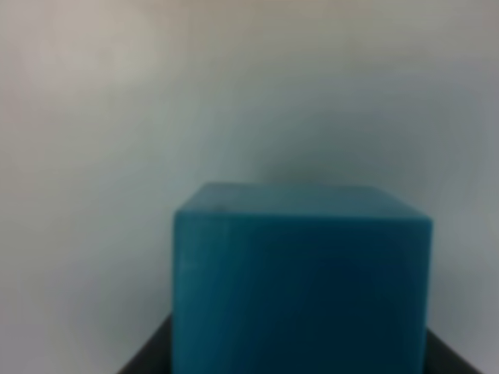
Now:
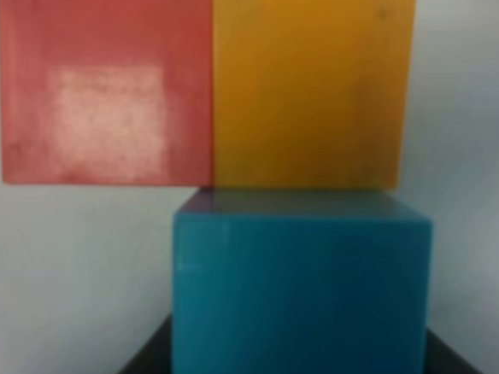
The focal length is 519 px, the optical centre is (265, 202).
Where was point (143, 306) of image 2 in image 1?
[199, 70]
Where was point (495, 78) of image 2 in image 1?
out of view
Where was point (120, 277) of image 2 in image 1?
[180, 46]
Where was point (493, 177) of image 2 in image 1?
out of view
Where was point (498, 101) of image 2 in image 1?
out of view
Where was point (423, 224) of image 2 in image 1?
on the gripper
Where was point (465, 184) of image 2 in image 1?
out of view
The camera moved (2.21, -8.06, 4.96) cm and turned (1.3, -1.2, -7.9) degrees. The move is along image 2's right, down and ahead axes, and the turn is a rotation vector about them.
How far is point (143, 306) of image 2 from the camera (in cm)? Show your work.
Same point in image 1: (199, 70)
Lens distortion: small
Corrected for the turn = (199, 70) rotated by (-1.3, 1.2, 7.9) degrees = (228, 76)
Disparity in y = 76 − 306 = -230 px
Pixels from centre = 76 − 202 = -126 px
Depth = (focal length × move down − pixels from centre × move ahead) ÷ disparity = (519 × (-8.06) − (-126) × 4.96) ÷ (-230) = (-4183.14 − (-624.96)) ÷ (-230) = -3558.18 ÷ (-230) = 15.5 cm
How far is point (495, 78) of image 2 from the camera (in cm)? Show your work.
Same point in image 1: out of view, so can't triangulate
Depth ≈ 15.2 cm
